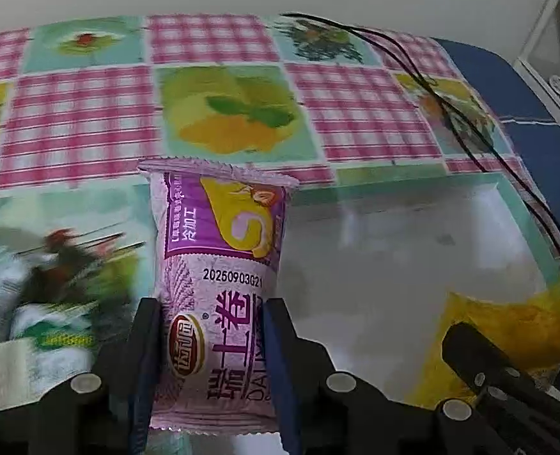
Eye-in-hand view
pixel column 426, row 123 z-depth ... 14.1 inches
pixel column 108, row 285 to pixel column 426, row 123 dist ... 12.4 inches
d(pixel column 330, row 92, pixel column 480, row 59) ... 13.1 inches
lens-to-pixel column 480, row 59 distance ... 19.8 inches
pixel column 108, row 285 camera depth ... 8.3 inches
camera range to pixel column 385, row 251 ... 10.5 inches
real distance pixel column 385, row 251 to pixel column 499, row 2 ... 20.0 inches
